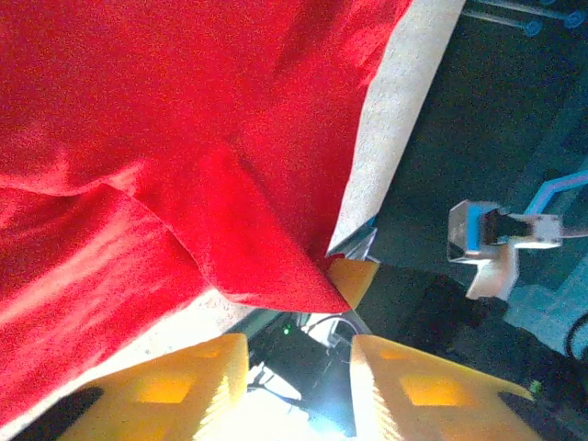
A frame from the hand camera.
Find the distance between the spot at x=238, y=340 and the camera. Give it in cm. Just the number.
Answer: 8.4
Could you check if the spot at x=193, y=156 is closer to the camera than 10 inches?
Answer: yep
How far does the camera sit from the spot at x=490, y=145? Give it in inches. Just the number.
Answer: 20.7
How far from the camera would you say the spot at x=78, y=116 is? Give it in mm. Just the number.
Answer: 118
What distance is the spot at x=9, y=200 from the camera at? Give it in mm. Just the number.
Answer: 114
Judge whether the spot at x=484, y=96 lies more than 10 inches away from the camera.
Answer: yep
